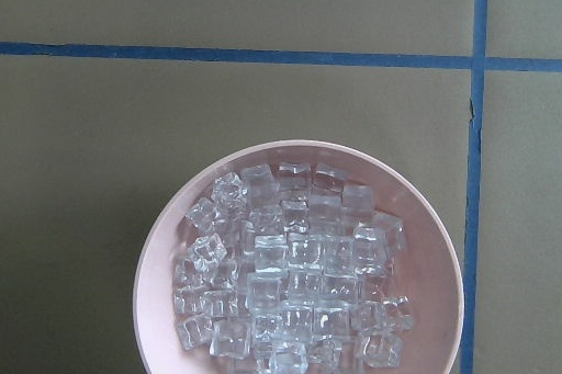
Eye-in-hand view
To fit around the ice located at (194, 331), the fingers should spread 1.0 inches.
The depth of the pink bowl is 13.3 inches.
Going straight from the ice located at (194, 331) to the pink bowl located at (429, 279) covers 6.5 inches.
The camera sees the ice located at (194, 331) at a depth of 13.9 inches.
